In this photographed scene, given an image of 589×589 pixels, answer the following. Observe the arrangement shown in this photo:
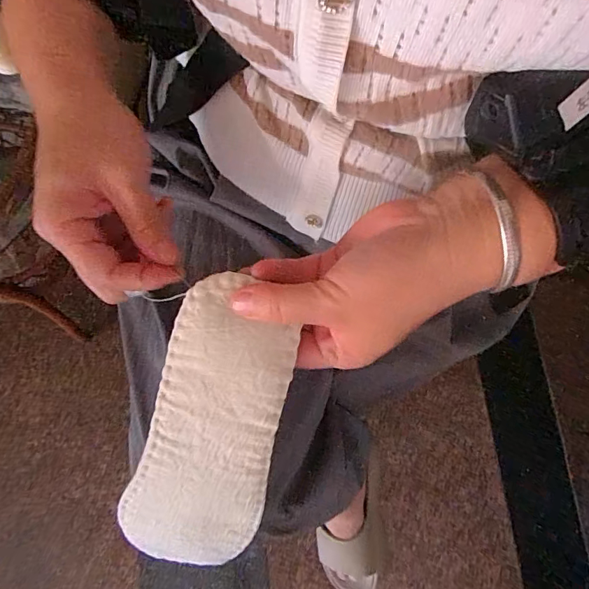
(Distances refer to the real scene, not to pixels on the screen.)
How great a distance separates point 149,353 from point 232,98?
0.595ft

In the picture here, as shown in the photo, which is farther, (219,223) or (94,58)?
(219,223)

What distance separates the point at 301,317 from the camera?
0.695ft

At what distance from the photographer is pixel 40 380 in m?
0.932

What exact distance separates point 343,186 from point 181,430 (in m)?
0.169

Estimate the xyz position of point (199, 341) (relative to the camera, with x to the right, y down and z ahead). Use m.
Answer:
(-0.049, 0.024, 0.228)

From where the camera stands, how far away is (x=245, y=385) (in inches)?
9.07

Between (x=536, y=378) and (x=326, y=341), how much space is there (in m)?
0.961

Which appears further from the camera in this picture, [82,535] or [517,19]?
[82,535]

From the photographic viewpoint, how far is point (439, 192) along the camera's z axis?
0.216 m

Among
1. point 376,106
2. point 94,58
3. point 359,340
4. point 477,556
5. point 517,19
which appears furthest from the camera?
point 477,556

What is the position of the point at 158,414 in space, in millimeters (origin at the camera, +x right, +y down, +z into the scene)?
(-73, 65, 240)

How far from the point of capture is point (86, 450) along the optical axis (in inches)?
35.38

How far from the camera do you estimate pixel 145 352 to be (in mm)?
320

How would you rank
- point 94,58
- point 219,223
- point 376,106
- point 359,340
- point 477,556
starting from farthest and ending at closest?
1. point 477,556
2. point 219,223
3. point 94,58
4. point 359,340
5. point 376,106

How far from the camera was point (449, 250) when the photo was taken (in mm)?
196

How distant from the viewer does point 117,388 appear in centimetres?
93.1

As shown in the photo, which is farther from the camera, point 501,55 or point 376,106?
point 376,106

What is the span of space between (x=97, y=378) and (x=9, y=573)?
15.19 inches

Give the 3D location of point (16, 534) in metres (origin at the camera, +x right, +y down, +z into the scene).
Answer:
(-0.539, 0.466, 0.861)

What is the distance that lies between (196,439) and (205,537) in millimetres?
88

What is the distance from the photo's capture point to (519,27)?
14.4 centimetres

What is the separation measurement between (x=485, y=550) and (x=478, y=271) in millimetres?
882
